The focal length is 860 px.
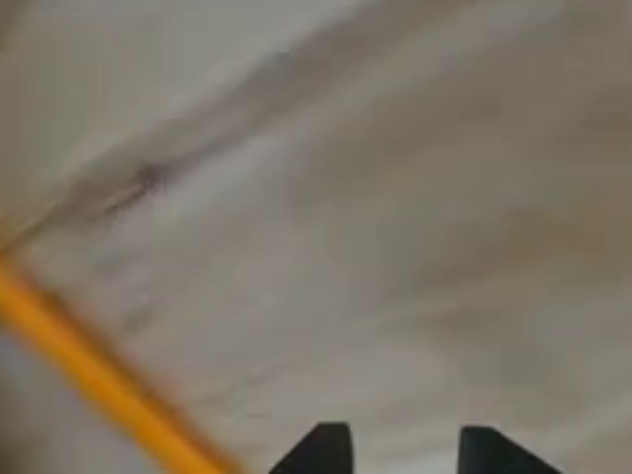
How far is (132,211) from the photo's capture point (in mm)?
159

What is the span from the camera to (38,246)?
165 millimetres

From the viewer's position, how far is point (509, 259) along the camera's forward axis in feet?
0.479

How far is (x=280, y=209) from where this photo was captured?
0.152m

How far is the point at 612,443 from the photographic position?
0.151m

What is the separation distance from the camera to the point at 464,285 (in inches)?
5.86

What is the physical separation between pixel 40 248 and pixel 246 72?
0.054 meters

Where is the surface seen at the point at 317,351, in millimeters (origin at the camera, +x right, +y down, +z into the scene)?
(0, 22, 158)

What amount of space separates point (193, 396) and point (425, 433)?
4.6cm

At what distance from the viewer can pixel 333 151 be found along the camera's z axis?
148 millimetres

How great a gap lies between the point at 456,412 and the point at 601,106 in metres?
0.059

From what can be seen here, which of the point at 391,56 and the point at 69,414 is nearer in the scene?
the point at 391,56

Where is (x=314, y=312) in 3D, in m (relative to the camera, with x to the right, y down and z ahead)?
(0.000, 0.014, 0.156)

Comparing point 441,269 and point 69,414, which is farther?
point 69,414

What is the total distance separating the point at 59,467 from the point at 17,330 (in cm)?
3.2

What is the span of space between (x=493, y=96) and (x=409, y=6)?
0.019 meters

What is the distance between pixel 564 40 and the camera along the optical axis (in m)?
0.135

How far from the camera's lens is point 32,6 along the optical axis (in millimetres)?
152

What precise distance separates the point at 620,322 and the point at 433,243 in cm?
3.5

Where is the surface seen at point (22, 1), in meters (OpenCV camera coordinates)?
(-0.050, -0.040, 0.152)

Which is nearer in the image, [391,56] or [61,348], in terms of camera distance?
[391,56]
